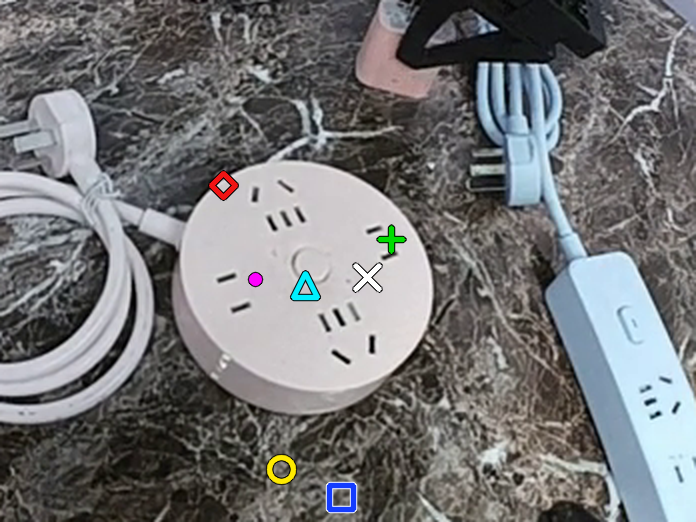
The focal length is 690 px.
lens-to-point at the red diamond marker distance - 26.8 cm
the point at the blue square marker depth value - 25.1 cm
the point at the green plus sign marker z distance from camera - 28.0 cm
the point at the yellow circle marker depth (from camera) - 24.9 cm
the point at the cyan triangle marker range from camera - 25.7 cm
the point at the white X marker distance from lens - 26.8 cm
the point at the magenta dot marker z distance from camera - 25.2 cm
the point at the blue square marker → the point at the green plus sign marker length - 10.4 cm
